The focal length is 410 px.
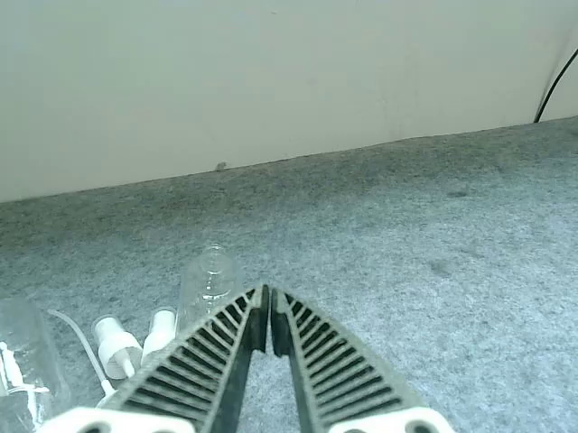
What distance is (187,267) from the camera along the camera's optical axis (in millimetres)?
326

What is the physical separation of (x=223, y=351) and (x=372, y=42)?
0.39 m

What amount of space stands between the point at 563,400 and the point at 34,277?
0.37 metres

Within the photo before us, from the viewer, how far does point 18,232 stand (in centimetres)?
38.4

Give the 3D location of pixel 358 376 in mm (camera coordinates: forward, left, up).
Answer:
(90, -13, -35)

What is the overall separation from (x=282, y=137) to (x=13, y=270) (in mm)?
281

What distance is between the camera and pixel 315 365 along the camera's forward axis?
94 mm

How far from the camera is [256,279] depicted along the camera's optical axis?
0.31 m

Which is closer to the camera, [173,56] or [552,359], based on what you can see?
[552,359]

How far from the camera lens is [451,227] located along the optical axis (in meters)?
0.34

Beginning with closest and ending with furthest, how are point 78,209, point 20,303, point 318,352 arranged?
point 318,352 → point 20,303 → point 78,209

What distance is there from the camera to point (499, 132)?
49.0 cm

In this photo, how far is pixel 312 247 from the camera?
13.23 inches

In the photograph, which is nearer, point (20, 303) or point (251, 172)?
point (20, 303)

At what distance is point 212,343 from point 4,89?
0.40 m

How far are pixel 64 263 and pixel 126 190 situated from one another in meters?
0.12

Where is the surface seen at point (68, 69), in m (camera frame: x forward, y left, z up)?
(0.373, 0.211, 0.135)

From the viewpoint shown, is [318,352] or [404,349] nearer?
[318,352]

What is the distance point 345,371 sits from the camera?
92 millimetres

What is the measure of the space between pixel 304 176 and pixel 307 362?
34.6 cm

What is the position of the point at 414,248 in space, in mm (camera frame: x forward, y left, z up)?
(326, -92, -25)

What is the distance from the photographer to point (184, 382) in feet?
0.29

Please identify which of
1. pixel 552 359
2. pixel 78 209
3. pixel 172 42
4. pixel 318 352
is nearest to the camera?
pixel 318 352
